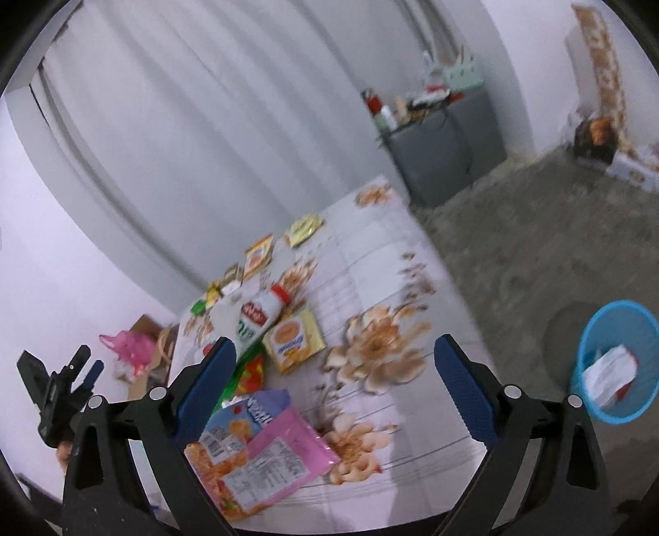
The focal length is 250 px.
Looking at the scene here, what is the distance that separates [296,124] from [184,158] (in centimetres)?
55.1

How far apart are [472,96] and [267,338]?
1.201 meters

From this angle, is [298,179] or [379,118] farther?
[298,179]

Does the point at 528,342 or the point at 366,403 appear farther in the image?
the point at 528,342

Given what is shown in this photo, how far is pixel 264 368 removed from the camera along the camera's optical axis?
14.65 inches

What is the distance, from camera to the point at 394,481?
7.27 inches

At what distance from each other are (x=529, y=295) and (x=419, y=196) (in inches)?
26.29

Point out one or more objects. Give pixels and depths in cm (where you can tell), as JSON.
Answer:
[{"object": "blue bin", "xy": [614, 367]}, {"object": "pink packet", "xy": [284, 454], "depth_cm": 22.6}, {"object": "yellow biscuit pack", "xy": [295, 340], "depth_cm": 36.0}]

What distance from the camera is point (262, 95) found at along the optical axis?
79.7 centimetres

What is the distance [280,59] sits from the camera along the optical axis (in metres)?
0.719

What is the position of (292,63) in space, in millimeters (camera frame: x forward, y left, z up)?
(741, 178, 832)

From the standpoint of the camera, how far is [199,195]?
105.9cm

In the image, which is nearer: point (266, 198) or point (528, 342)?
point (528, 342)

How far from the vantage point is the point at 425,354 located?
25.7 centimetres

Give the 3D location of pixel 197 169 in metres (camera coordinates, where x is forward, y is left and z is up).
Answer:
(0.985, 0.650, 0.484)

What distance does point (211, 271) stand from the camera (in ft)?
4.283

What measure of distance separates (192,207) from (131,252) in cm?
46.9

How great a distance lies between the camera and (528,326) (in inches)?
22.47
